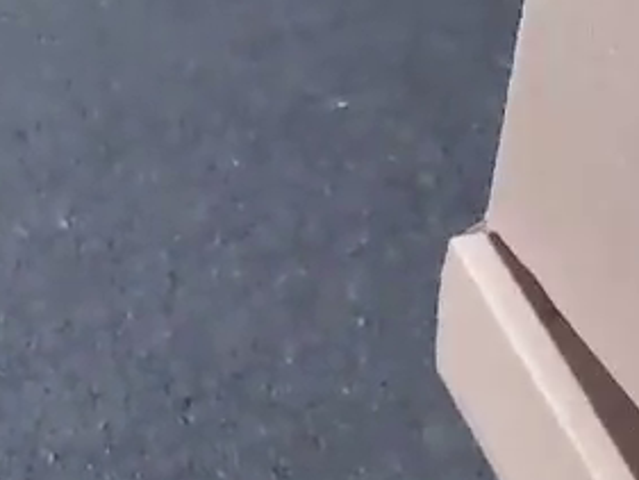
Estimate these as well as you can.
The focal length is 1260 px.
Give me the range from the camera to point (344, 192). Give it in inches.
Roughly 11.7 in.
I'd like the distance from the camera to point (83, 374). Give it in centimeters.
The depth is 28.3 cm.
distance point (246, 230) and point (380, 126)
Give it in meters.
Close to 0.041 m.
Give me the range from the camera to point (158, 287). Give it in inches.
11.4 in from the camera.
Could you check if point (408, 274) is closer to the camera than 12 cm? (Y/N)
N
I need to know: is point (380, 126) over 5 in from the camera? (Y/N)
Y
